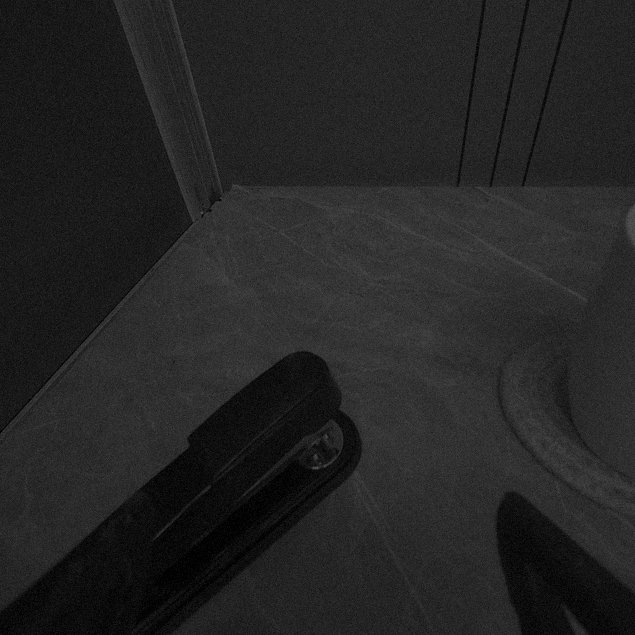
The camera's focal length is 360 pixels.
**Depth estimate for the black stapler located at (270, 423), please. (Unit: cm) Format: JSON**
{"estimate_cm": 14.2}

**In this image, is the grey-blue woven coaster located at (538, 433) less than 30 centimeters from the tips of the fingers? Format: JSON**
{"estimate": true}

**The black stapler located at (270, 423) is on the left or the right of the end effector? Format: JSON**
{"estimate": "left"}

